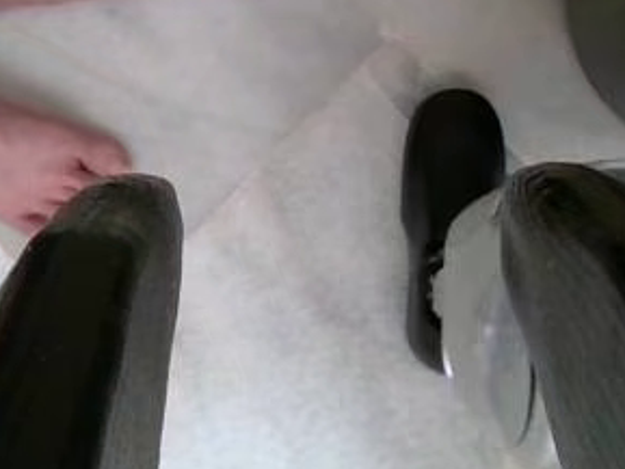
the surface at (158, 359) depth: 8.5 centimetres
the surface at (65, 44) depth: 66.6 centimetres
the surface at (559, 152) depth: 65.7 centimetres
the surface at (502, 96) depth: 65.5 centimetres
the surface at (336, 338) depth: 67.0 centimetres
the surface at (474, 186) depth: 61.5 centimetres
